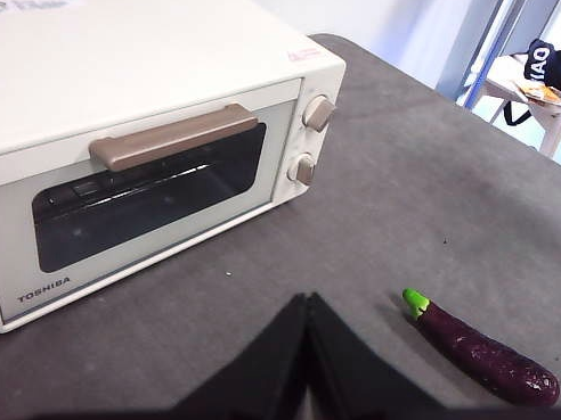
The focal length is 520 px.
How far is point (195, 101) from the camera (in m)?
0.410
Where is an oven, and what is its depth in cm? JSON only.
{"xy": [138, 138], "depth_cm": 37.5}
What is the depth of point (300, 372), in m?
0.108
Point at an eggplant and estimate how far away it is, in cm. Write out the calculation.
Pixel: (481, 350)
Edge pixels: (464, 372), (485, 336)
Apparent size = √((485 - 464)² + (372 - 336)²) = 42 px
Real size ≈ 4.2 cm
Distance from the camera = focal length · real size / apparent size = 520 · 4.2 / 42 = 52.0 cm
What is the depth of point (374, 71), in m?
1.027
